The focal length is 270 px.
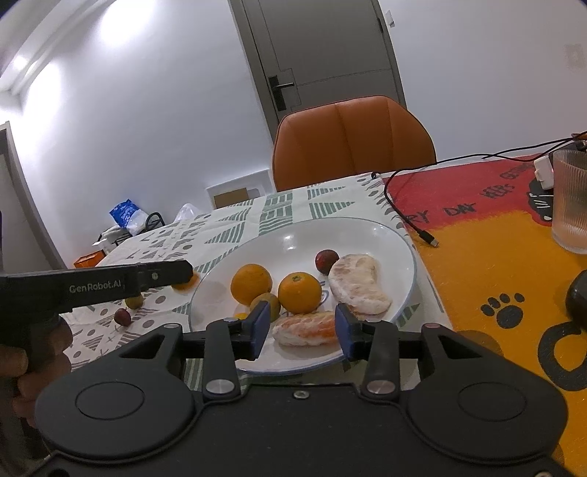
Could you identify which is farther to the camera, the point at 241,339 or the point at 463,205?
the point at 463,205

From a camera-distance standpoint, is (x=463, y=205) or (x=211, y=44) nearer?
(x=463, y=205)

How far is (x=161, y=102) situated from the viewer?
4.966ft

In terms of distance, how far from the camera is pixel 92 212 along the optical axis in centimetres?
189.3

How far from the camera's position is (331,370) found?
0.187m

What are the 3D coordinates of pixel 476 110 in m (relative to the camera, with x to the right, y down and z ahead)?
(0.650, -0.490, 0.778)

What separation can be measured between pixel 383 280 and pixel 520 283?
14.0 centimetres

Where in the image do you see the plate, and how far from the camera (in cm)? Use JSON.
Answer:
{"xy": [396, 235], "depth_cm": 24.9}

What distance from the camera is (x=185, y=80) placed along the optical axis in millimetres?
1451

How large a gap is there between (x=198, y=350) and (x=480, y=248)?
0.959 ft

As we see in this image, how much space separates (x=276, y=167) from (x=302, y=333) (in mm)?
602

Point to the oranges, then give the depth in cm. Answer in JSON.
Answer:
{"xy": [298, 292], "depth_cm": 22.8}

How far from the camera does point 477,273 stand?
9.03 inches

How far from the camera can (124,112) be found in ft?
4.984

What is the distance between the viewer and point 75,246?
2.066 m

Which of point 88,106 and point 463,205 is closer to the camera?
point 463,205

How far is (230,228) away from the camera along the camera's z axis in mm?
465

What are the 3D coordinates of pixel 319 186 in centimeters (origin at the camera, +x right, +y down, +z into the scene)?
(3.6, -11.2, 54.4)

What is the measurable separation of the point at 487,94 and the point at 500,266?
810 mm
